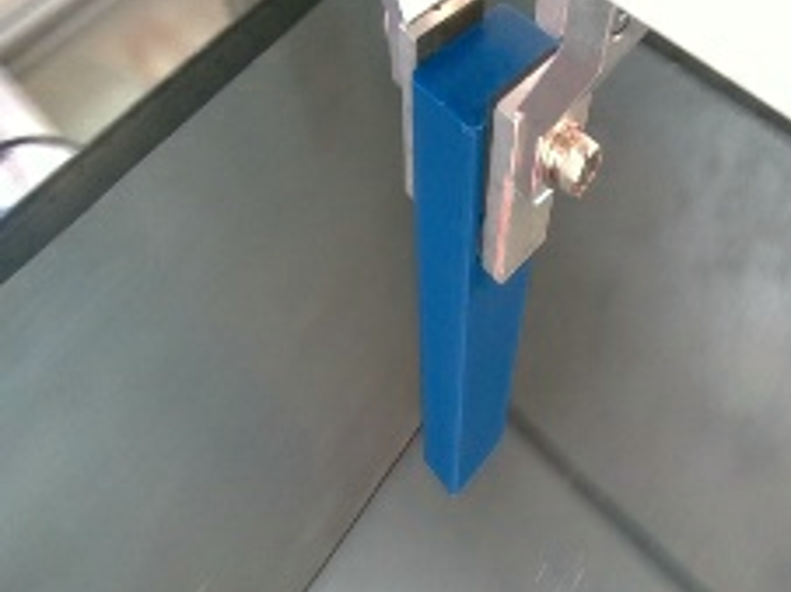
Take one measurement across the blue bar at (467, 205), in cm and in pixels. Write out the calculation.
Actual size: about 15.0 cm
Edges: (437, 472), (490, 13)
Size in pixels = sqrt((490 - 437)^2 + (472 - 13)^2) = 462 px
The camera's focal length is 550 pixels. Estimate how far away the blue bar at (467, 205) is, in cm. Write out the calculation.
Distance = focal length * actual size / size in pixels = 550 * 15.0 / 462 = 17.9 cm
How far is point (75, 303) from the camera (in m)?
0.267
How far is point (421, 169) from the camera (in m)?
0.142
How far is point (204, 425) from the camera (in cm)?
30.7
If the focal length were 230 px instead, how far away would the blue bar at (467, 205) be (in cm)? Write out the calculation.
Distance = focal length * actual size / size in pixels = 230 * 15.0 / 462 = 7.5 cm
